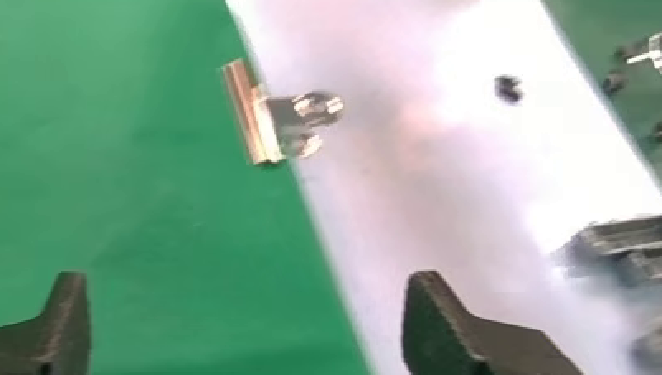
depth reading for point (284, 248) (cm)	36
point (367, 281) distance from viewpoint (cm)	49
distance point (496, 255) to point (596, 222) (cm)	10
